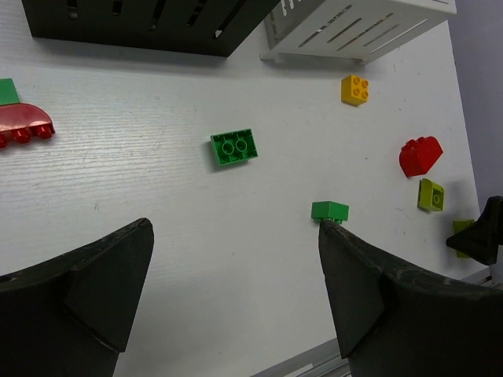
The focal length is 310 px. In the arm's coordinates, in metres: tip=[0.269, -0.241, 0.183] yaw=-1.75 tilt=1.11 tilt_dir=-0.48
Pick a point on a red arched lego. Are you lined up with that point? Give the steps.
Red arched lego: pixel (420, 153)
Spot straight below the gripper: (151, 231)
Error right in the picture ~ 0.376 m
Error up in the picture ~ 0.118 m
Picture right, in the arm's axes = (cos(yaw), sin(yaw)) = (cos(-1.75), sin(-1.75)) = (-0.178, -0.984)
Picture up, in the arm's axes = (-sin(yaw), cos(yaw)) = (0.984, -0.178)
Move = error right * picture right + error up * picture up = 0.376 * (-0.178, -0.984) + 0.118 * (0.984, -0.178) = (0.049, -0.391) m
Target = tip + move = (0.269, -0.241) + (0.049, -0.391) = (0.318, -0.632) m
Distance to move = sqrt(0.049**2 + (-0.391)**2) = 0.394 m
Lined up (within 0.02 m)? 0.394 >= 0.02, so no
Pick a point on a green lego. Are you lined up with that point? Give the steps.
Green lego: pixel (233, 147)
Spot straight below the gripper: (151, 231)
Error right in the picture ~ 0.074 m
Error up in the picture ~ 0.088 m
Picture right, in the arm's axes = (cos(yaw), sin(yaw)) = (cos(-1.75), sin(-1.75)) = (-0.178, -0.984)
Picture up, in the arm's axes = (-sin(yaw), cos(yaw)) = (0.984, -0.178)
Move = error right * picture right + error up * picture up = 0.074 * (-0.178, -0.984) + 0.088 * (0.984, -0.178) = (0.073, -0.088) m
Target = tip + move = (0.269, -0.241) + (0.073, -0.088) = (0.342, -0.329) m
Distance to move = sqrt(0.073**2 + (-0.088)**2) = 0.114 m
Lined up (within 0.02 m)? 0.114 >= 0.02, so no
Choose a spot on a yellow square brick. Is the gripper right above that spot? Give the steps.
Yellow square brick: pixel (354, 86)
Spot straight below the gripper: (151, 231)
Error right in the picture ~ 0.255 m
Error up in the picture ~ 0.200 m
Picture right, in the arm's axes = (cos(yaw), sin(yaw)) = (cos(-1.75), sin(-1.75)) = (-0.178, -0.984)
Picture up, in the arm's axes = (-sin(yaw), cos(yaw)) = (0.984, -0.178)
Move = error right * picture right + error up * picture up = 0.255 * (-0.178, -0.984) + 0.200 * (0.984, -0.178) = (0.151, -0.287) m
Target = tip + move = (0.269, -0.241) + (0.151, -0.287) = (0.420, -0.528) m
Distance to move = sqrt(0.151**2 + (-0.287)**2) = 0.324 m
Lined up (within 0.02 m)? 0.324 >= 0.02, so no
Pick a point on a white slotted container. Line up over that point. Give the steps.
White slotted container: pixel (360, 31)
Spot straight below the gripper: (151, 231)
Error right in the picture ~ 0.199 m
Error up in the picture ~ 0.225 m
Picture right, in the arm's axes = (cos(yaw), sin(yaw)) = (cos(-1.75), sin(-1.75)) = (-0.178, -0.984)
Picture up, in the arm's axes = (-sin(yaw), cos(yaw)) = (0.984, -0.178)
Move = error right * picture right + error up * picture up = 0.199 * (-0.178, -0.984) + 0.225 * (0.984, -0.178) = (0.186, -0.236) m
Target = tip + move = (0.269, -0.241) + (0.186, -0.236) = (0.455, -0.477) m
Distance to move = sqrt(0.186**2 + (-0.236)**2) = 0.300 m
Lined up to begin with (within 0.02 m)? 0.300 >= 0.02, so no
